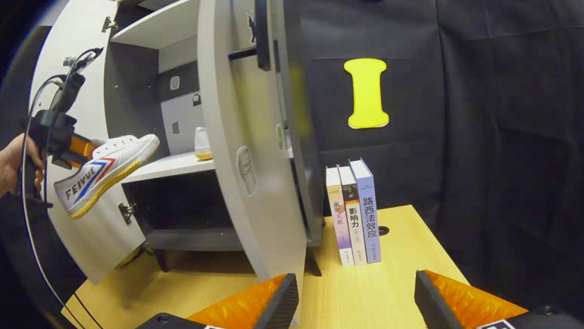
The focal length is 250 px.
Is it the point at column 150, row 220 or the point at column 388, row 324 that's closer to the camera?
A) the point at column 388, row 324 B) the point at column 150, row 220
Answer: A
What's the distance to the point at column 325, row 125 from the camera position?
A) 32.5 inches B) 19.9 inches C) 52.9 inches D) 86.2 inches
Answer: A
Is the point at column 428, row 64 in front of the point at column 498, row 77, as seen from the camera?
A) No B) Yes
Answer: A
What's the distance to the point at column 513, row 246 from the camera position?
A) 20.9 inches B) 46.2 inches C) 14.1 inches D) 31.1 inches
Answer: A
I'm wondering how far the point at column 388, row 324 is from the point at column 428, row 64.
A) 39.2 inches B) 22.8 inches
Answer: A
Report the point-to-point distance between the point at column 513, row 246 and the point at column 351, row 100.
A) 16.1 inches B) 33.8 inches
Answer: B
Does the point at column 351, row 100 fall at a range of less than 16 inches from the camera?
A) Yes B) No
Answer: B
